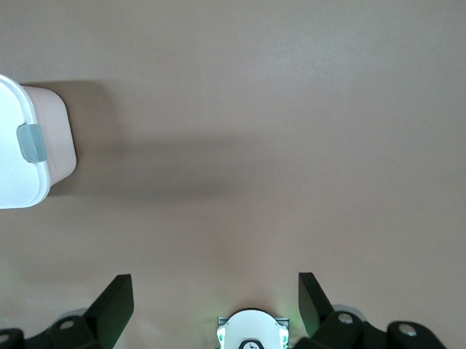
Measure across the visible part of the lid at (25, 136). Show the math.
Actual size ~ 20.7 cm
Edges: (25, 91), (25, 206)
Size in pixels = 206 - 91 = 115 px
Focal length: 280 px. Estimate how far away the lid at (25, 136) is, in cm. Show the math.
Depth = focal length * actual size / size in pixels = 280 * 20.7 / 115 = 50.4 cm
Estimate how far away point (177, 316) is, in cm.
75.4
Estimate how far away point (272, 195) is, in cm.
63.8
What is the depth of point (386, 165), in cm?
60.1
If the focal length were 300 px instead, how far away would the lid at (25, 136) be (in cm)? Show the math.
Depth = focal length * actual size / size in pixels = 300 * 20.7 / 115 = 54.0 cm
